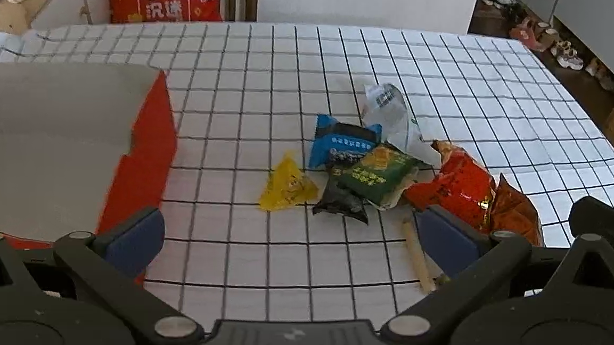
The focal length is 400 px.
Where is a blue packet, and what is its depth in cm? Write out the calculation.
Pixel: (340, 145)
Edge pixels: (314, 141), (369, 151)
Apparent size = sqrt((369 - 314)**2 + (151 - 141)**2) = 56 px
Actual size ~ 6.0 cm
Depth = focal length * actual size / apparent size = 400 * 6.0 / 56 = 42.9 cm
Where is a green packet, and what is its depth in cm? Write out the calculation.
Pixel: (384, 171)
Edge pixels: (359, 160), (405, 188)
Apparent size = sqrt((405 - 359)**2 + (188 - 160)**2) = 54 px
Actual size ~ 5.3 cm
Depth = focal length * actual size / apparent size = 400 * 5.3 / 54 = 39.3 cm
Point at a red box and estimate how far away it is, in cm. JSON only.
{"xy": [35, 152], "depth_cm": 41.7}
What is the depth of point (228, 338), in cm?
5.7
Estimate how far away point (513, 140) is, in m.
0.484
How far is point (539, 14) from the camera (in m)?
2.333
